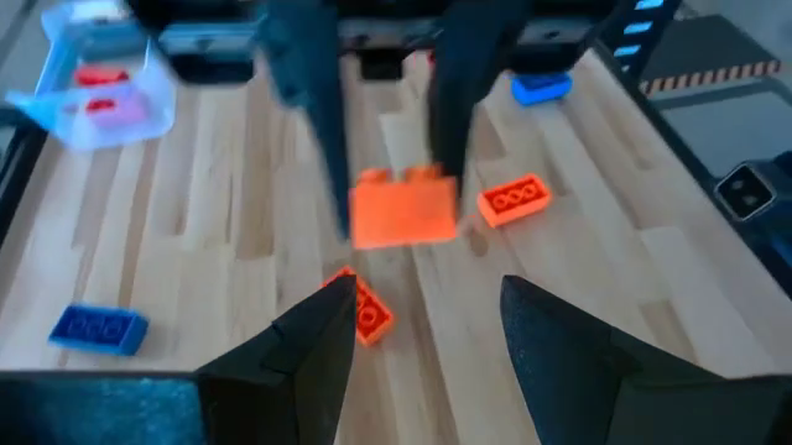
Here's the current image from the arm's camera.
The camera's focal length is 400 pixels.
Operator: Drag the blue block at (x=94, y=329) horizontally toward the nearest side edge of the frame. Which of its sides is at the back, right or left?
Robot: right
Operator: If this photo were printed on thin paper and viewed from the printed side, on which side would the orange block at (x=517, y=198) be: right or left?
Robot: right
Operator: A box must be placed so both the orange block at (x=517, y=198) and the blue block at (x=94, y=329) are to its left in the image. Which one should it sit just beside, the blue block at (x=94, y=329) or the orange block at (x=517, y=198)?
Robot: the orange block
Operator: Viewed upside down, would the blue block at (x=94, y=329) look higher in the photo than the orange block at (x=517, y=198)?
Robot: yes
